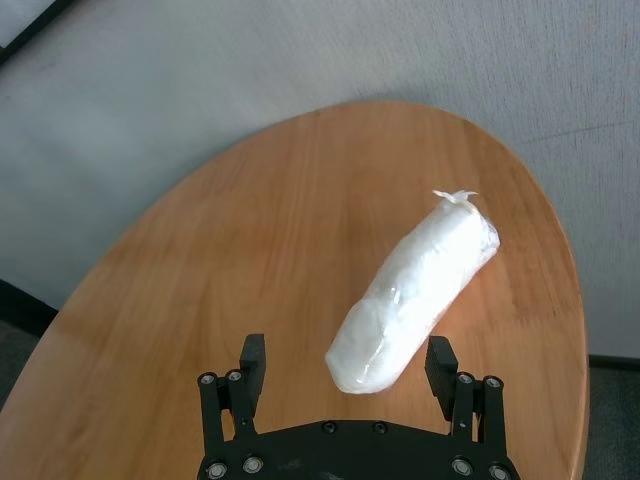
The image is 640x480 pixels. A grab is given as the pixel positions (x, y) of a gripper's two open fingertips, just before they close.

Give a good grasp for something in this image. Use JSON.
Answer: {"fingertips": [[365, 283], [480, 323]]}

